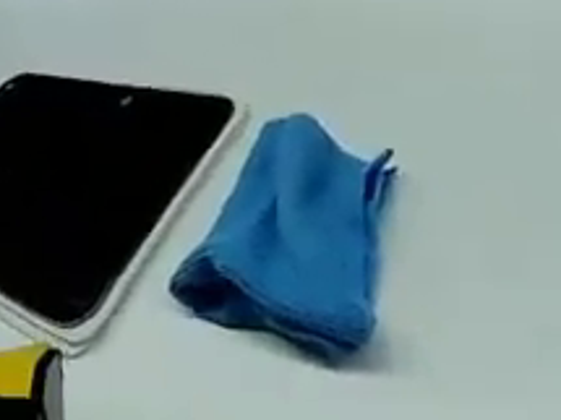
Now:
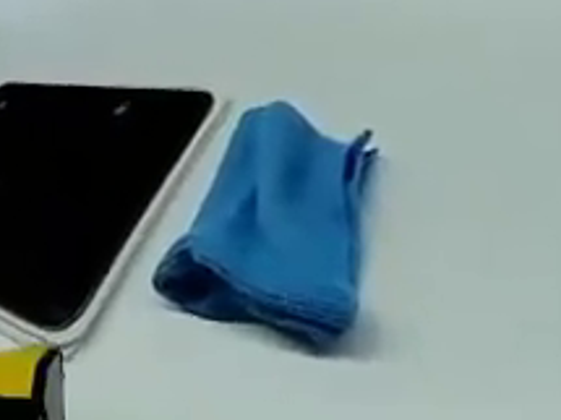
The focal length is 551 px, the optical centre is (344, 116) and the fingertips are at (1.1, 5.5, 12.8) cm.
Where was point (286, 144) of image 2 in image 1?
[307, 157]
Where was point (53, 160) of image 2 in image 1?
[69, 154]
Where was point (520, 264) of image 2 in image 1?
[531, 286]
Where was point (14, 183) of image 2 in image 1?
[28, 175]
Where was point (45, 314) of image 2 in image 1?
[57, 309]
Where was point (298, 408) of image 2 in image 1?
[307, 416]
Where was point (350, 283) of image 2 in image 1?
[366, 299]
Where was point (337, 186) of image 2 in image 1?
[357, 200]
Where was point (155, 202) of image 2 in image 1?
[172, 205]
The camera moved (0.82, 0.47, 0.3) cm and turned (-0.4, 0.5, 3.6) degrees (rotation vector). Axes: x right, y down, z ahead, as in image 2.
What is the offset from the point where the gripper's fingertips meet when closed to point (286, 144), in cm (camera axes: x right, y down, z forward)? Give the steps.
Match in image 1: (307, 157)
Lens distortion: small
Without the rotation = (307, 157) rotated by (0.4, -0.5, -3.6) degrees = (305, 156)
Disparity in x = 305 − 286 = 19 px
Pixels from centre = 305 − 344 = -39 px
Depth = (focal length × move right − pixels from centre × move ahead) ÷ disparity = (551 × 0.82 − (-39) × 0.3) ÷ 19 = (451.82 − (-11.7)) ÷ 19 = 463.52 ÷ 19 = 24.4 cm
Right of the camera = (x − centre x) × depth ÷ focal length = (286 − 344) × 24.4 ÷ 551 = -2.6 cm
Down from the camera = (y − centre y) × depth ÷ focal length = (144 − 116) × 24.4 ÷ 551 = 1.2 cm
From the fingertips = (right, down, depth) − fingertips = (-2.6, 1.2, 24.4) − (1.1, 5.5, 12.8) = (-3.7, -4.3, 11.6) cm
If I closed now, would that point be between the fingertips? no
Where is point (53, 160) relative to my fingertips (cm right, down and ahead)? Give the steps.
Match in image 1: (69, 154)
Lens distortion: too large to triangulate
Estimated depth ≈ 28.5 cm
Right of the camera ≈ -16.8 cm
Down from the camera ≈ 2.5 cm
From the fingertips = (right, down, depth) − fingertips = (-16.8, 2.5, 28.5) − (1.1, 5.5, 12.8) = (-17.9, -3.0, 15.7) cm
If I closed now, would that point be between the fingertips? no
